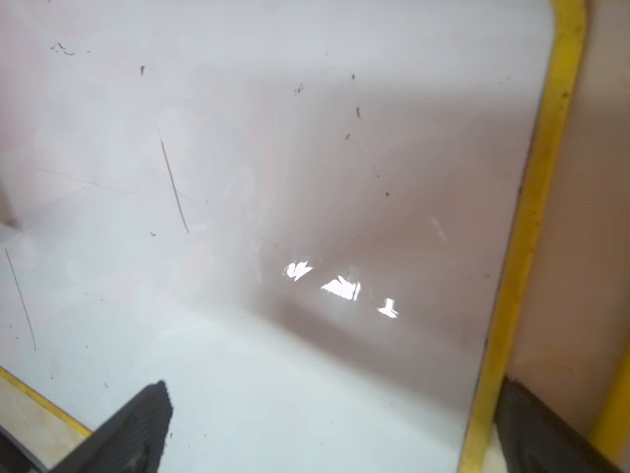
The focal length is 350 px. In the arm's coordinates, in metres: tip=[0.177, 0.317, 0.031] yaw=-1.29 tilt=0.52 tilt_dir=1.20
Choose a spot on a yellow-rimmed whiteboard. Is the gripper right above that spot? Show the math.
Yellow-rimmed whiteboard: pixel (253, 140)
Going straight down, the gripper lands at: (357, 363)
Offset right in the picture ≈ -0.037 m
Offset up in the picture ≈ 0.069 m
Picture right, in the arm's axes = (cos(yaw), sin(yaw)) = (cos(-1.29), sin(-1.29)) = (0.277, -0.961)
Picture up, in the arm's axes = (-sin(yaw), cos(yaw)) = (0.961, 0.277)
Move = offset right · picture right + offset up · picture up = -0.037 · (0.277, -0.961) + 0.069 · (0.961, 0.277) = (0.056, 0.055) m
New position = tip + move = (0.177, 0.317) + (0.056, 0.055) = (0.233, 0.372) m
Distance to move = √(0.056² + 0.055²) = 0.078 m
Lined up (within 0.02 m)? 0.078 ≥ 0.02, so no
